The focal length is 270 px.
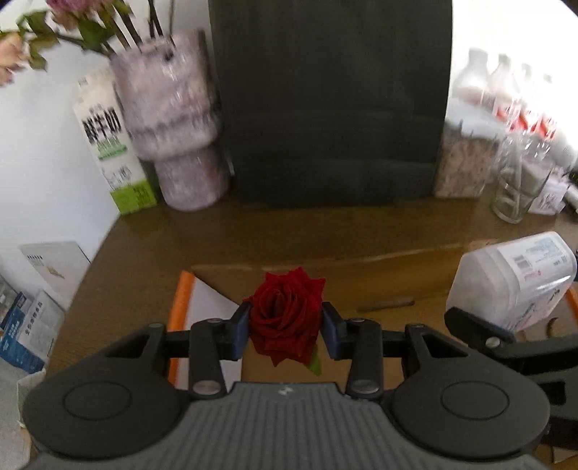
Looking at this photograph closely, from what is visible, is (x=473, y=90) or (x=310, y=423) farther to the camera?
(x=473, y=90)

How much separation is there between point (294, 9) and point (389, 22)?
9.4 centimetres

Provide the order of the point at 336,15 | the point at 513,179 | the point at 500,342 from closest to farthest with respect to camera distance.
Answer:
the point at 500,342 → the point at 336,15 → the point at 513,179

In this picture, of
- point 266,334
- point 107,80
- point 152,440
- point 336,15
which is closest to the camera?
point 152,440

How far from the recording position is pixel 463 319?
11.1 centimetres

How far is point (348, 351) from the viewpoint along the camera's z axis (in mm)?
97

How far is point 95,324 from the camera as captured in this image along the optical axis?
0.244m

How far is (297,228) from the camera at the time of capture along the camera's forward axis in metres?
0.327

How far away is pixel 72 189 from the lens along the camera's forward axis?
1.551 ft

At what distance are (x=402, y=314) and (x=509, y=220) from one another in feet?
0.816

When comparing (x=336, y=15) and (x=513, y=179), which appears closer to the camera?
(x=336, y=15)

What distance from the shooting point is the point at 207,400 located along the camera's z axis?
0.177 feet

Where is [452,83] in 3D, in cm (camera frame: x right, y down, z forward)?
(25.9, -24.9, 30.9)

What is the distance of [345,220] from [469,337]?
0.238 metres

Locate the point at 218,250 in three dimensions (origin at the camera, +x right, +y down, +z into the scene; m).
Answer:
(-0.081, 0.010, 0.311)

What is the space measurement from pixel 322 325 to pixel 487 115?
0.379 m

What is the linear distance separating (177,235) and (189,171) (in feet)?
0.280

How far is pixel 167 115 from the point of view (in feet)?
0.842

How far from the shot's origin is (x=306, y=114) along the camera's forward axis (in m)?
0.271

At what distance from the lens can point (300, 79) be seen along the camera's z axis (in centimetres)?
24.4

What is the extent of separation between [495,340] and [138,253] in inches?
14.55

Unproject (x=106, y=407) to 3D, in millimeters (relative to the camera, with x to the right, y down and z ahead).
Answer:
(-41, 38, 43)

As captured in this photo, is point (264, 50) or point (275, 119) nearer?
point (264, 50)
